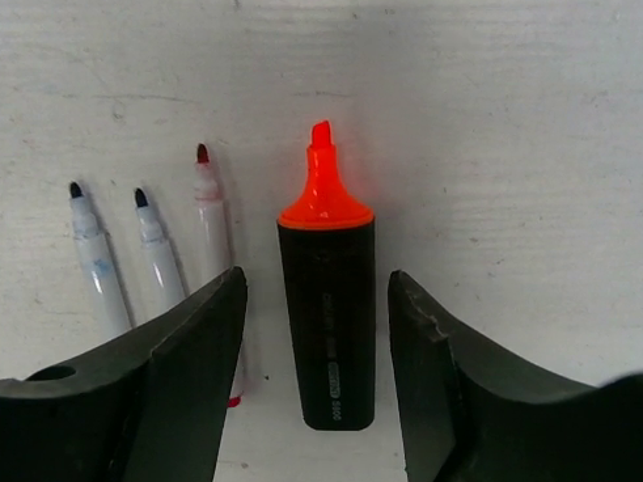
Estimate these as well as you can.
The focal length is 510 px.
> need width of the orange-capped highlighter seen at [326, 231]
About 2.5 cm.
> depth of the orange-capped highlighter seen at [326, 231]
About 13.7 cm.
